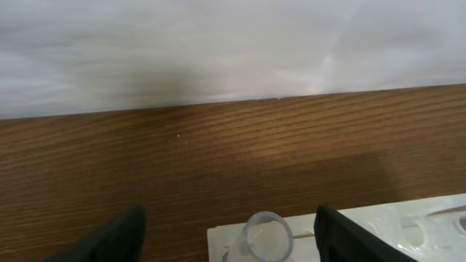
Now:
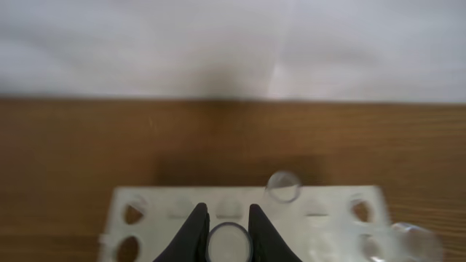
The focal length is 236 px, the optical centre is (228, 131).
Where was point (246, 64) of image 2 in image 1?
[294, 54]
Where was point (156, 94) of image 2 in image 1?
[178, 98]
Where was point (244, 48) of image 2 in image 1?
[297, 34]
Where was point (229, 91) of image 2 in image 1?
[266, 88]
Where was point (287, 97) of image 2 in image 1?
[329, 89]
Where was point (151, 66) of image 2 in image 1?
[178, 64]
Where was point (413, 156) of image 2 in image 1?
out of view
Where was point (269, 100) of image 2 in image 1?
[308, 95]
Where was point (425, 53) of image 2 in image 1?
out of view
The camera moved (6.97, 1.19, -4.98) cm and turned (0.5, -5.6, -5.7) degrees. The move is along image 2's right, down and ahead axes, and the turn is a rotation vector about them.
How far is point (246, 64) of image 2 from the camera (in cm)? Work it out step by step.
Same point in image 1: (294, 54)
Lens distortion: small
Corrected for the turn = (294, 54) rotated by (-0.5, 5.6, 5.7) degrees = (327, 62)
Shift in x = 327 - 246 = 81 px
Pixels from centre = 327 - 228 = 99 px
Depth = (focal length * move right - pixels from centre * move ahead) / shift = (236 * 6.97 - 99 * (-4.98)) / 81 = (1644.92 - (-493.02)) / 81 = 2137.94 / 81 = 26.4 cm
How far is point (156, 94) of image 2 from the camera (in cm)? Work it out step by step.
Same point in image 1: (178, 98)
Lens distortion: small
Corrected for the turn = (178, 98) rotated by (-0.5, 5.6, 5.7) degrees = (205, 97)
Shift in x = 205 - 156 = 49 px
Pixels from centre = 205 - 228 = -23 px
Depth = (focal length * move right - pixels from centre * move ahead) / shift = (236 * 6.97 - (-23) * (-4.98)) / 49 = (1644.92 - 114.54) / 49 = 1530.38 / 49 = 31.2 cm
